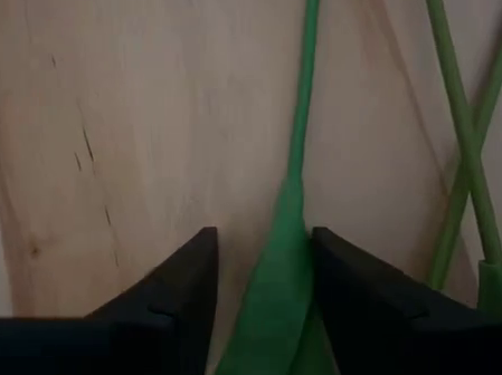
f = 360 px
**Question:** If a waterline drawn on the image rose steadily from its bottom edge, which of the leaf @ 273,282 or the stem @ 303,105 would it reach first?
**Answer:** the leaf

**Question:** Turn the image upside down: which of the leaf @ 273,282 or the stem @ 303,105 would now appear lower?
**Answer:** the stem

